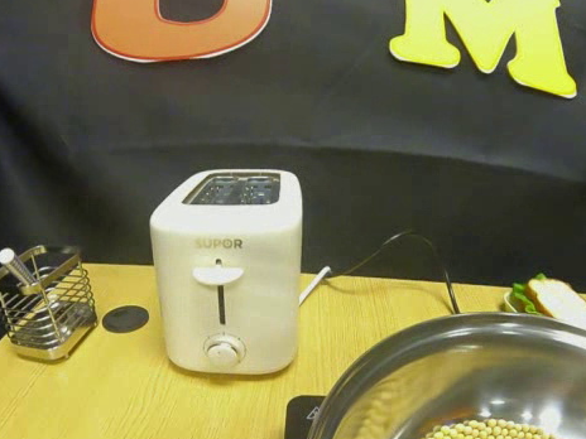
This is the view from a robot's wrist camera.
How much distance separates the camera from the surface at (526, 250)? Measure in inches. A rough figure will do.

25

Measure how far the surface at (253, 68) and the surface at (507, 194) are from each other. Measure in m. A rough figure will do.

0.44

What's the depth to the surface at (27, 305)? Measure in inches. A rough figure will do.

12

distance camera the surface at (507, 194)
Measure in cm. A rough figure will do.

60

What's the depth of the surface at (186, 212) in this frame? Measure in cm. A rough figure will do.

29

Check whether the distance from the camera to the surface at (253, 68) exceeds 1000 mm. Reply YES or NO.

NO

